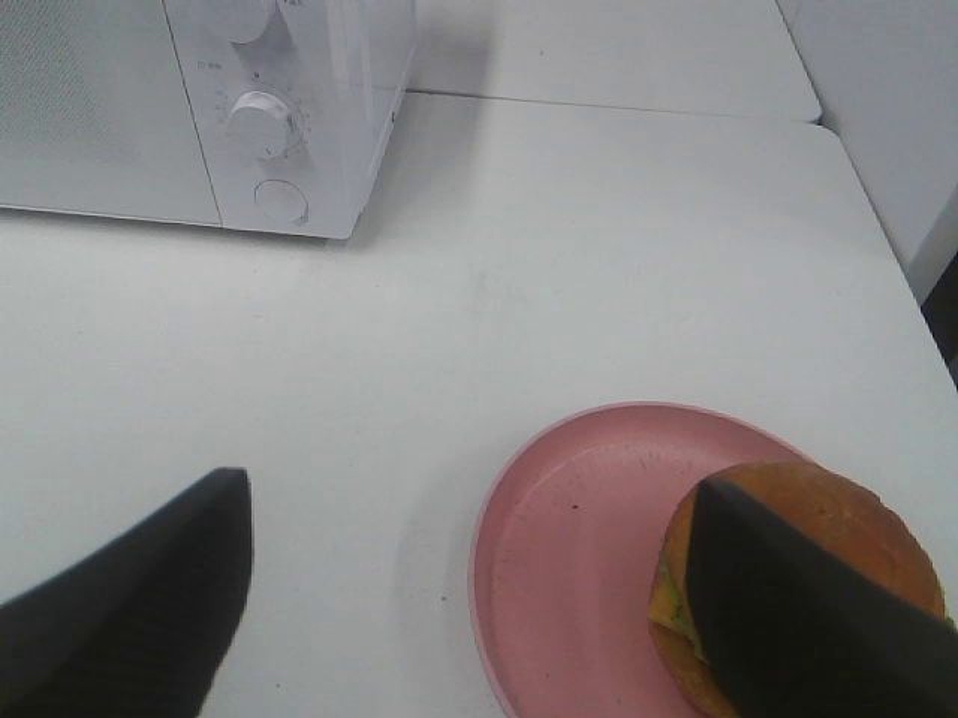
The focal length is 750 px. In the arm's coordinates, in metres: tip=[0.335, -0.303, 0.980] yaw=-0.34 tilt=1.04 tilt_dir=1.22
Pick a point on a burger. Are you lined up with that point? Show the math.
Burger: at (849, 524)
Going straight down, the gripper lands: below the image
Error right in the image: about 0.150 m
Error up in the image: about 0.071 m
Image right, in the arm's axes = (cos(yaw), sin(yaw)) = (cos(-0.34), sin(-0.34)) = (0.943, -0.333)
Image up, in the arm's axes = (-sin(yaw), cos(yaw)) = (0.333, 0.943)
Move = error right * image right + error up * image up = 0.150 * (0.943, -0.333) + 0.071 * (0.333, 0.943) = (0.165, 0.017) m
Target = tip + move = (0.335, -0.303) + (0.165, 0.017) = (0.500, -0.286) m
Distance to move = sqrt(0.165^2 + 0.017^2) = 0.166 m
Lined up (within 0.02 m)? 0.166 >= 0.02, so no
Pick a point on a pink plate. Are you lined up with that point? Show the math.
Pink plate: at (599, 569)
Going straight down, the gripper lands: below the image
Error right in the image: about 0.073 m
Error up in the image: about 0.090 m
Image right, in the arm's axes = (cos(yaw), sin(yaw)) = (cos(-0.34), sin(-0.34)) = (0.943, -0.333)
Image up, in the arm's axes = (-sin(yaw), cos(yaw)) = (0.333, 0.943)
Move = error right * image right + error up * image up = 0.073 * (0.943, -0.333) + 0.090 * (0.333, 0.943) = (0.099, 0.061) m
Target = tip + move = (0.335, -0.303) + (0.099, 0.061) = (0.434, -0.242) m
Distance to move = sqrt(0.099^2 + 0.061^2) = 0.116 m
Lined up (within 0.02 m)? 0.116 >= 0.02, so no
